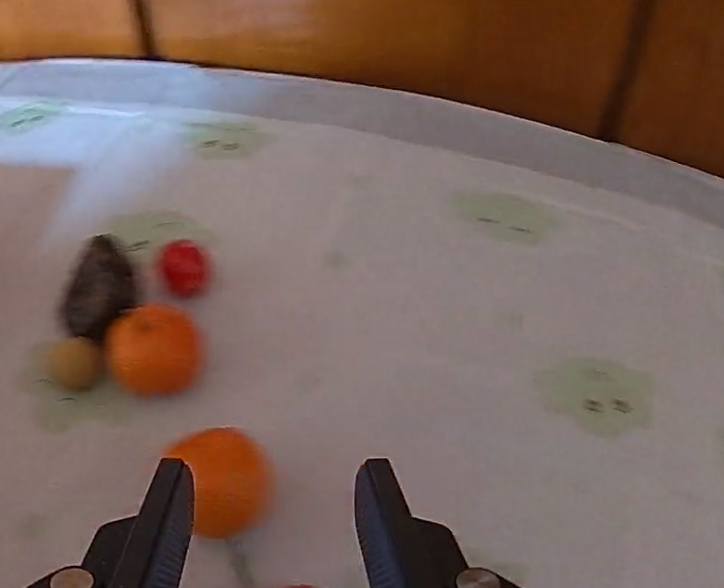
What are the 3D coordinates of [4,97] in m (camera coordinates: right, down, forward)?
(-0.298, -0.175, 0.395)

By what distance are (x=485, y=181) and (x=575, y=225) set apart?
6.1cm

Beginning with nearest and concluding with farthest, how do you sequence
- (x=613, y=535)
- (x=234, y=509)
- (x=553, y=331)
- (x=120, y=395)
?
1. (x=234, y=509)
2. (x=613, y=535)
3. (x=120, y=395)
4. (x=553, y=331)

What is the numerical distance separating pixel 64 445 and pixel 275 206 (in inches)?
6.78

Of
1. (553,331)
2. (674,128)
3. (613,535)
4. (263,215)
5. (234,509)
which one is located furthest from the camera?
(674,128)

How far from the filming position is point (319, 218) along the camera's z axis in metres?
0.311

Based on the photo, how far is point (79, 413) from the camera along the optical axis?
0.223 metres

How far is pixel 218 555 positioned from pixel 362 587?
5.5cm

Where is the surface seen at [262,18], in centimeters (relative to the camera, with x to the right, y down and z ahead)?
(-7.2, -21.8, 40.8)

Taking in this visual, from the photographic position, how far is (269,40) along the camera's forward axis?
42.0cm

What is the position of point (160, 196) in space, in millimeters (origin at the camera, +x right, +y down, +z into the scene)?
(-117, -58, 317)

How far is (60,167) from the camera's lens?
33.2cm

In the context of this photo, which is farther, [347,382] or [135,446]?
[347,382]

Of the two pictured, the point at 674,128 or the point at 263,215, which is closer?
the point at 263,215

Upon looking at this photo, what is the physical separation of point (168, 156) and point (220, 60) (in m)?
0.150

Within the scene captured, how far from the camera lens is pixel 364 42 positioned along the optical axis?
40.5cm

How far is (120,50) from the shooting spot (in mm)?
451

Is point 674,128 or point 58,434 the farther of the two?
point 674,128

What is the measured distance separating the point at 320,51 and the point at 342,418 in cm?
30.6

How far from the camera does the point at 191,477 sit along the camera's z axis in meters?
0.108

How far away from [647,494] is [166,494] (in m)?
0.210

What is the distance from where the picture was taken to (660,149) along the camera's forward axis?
398mm

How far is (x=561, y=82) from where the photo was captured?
38.9 centimetres
